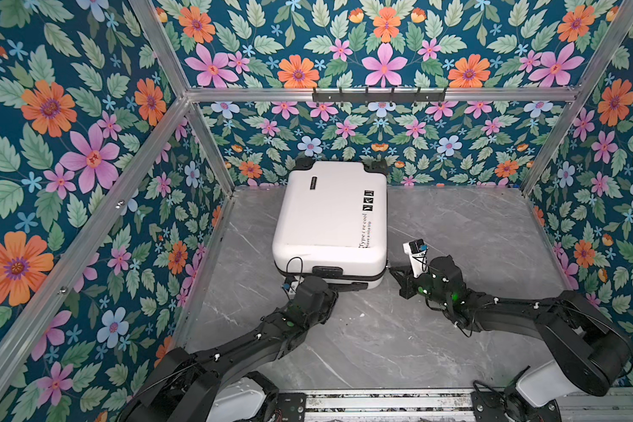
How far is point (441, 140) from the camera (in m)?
1.095
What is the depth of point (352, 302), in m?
0.931
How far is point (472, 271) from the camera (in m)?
0.996
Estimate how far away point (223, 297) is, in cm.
93.8
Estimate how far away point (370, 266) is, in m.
0.816
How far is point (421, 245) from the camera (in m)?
0.773
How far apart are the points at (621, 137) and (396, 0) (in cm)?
68.3
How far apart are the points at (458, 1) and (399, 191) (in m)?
0.631
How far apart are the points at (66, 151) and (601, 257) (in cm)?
131.0
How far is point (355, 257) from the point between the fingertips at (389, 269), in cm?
13.1
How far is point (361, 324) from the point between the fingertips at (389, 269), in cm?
18.1
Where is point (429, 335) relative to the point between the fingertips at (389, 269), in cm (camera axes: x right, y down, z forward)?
11.0, 18.4, -1.0
